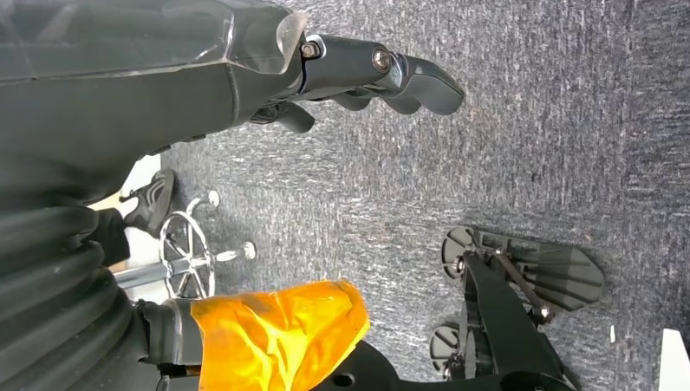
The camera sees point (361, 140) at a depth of 648 mm.
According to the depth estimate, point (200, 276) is 1018 mm from the camera.
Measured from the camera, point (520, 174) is 491 mm away.
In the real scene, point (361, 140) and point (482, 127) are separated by 208 mm, point to point.
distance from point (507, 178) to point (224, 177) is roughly 656 mm
